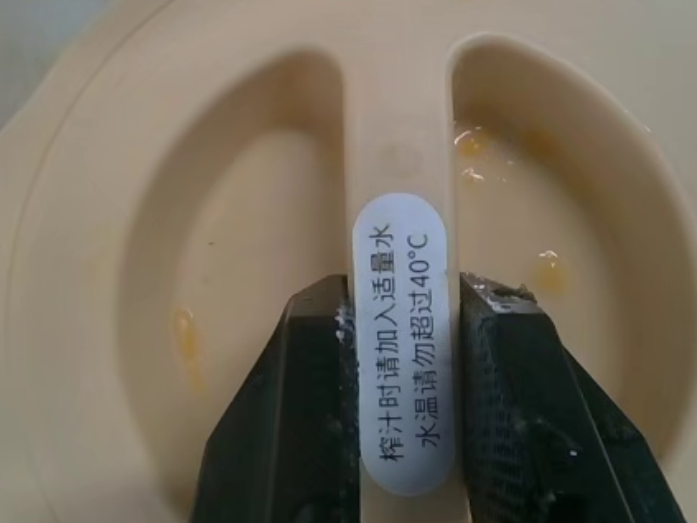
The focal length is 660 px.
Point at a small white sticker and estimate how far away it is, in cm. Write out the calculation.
Location: (399, 233)
Opposite edges: (396, 193), (410, 495)
Size in the image = √((410 - 396)² + (495 - 193)²) = 302 px
Real size ≈ 4.1 cm
Depth = focal length · real size / size in the image = 660 · 4.1 / 302 = 9.0 cm
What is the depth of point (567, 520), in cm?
6.0
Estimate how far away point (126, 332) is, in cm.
10.4
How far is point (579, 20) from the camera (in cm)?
10.2
